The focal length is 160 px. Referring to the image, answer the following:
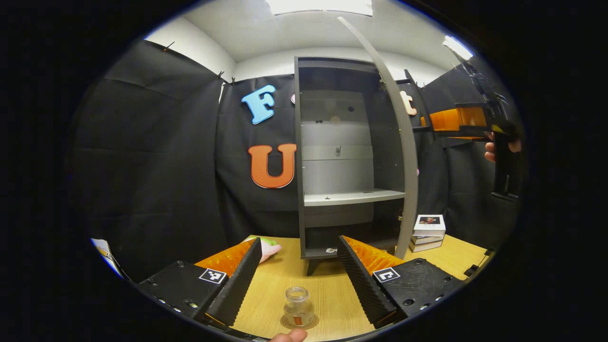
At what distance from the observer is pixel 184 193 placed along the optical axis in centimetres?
62.5

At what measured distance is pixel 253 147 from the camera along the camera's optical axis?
2.879 feet

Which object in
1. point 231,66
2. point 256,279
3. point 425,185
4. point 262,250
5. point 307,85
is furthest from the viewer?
point 231,66

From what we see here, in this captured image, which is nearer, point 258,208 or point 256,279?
point 256,279

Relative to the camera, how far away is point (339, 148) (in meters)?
0.673

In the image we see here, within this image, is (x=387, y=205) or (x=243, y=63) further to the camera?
(x=243, y=63)

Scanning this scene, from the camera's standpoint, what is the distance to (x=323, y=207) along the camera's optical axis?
663 mm

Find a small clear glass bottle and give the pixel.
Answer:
(297,306)

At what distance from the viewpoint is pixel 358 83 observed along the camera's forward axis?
558mm

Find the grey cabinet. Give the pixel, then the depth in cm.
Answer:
[332,156], 67.3 cm

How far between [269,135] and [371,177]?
63.3cm

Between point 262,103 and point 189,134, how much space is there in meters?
0.523

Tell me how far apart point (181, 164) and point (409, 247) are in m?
1.229

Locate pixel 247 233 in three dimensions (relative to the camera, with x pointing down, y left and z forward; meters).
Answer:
(0.466, 0.367, 0.887)

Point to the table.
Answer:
[441,261]

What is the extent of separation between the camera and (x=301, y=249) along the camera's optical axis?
0.414 meters

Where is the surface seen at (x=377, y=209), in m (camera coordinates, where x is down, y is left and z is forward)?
(0.191, -0.342, 0.611)

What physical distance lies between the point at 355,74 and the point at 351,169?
48.7 centimetres

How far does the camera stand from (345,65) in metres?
0.440

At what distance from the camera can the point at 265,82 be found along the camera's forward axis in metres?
0.922
